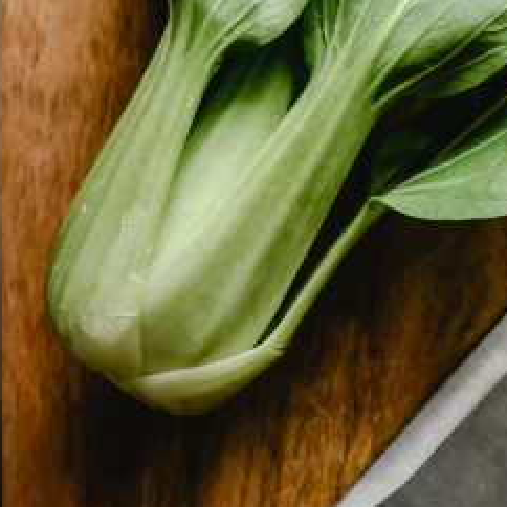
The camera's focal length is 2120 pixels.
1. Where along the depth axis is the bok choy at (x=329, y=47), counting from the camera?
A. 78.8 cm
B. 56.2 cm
B. 56.2 cm
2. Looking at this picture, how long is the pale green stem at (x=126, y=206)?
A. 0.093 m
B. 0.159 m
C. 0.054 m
A. 0.093 m
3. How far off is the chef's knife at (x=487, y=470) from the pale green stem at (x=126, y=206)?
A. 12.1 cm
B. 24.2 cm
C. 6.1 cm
A. 12.1 cm
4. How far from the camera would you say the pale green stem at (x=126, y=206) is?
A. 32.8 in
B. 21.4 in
B. 21.4 in
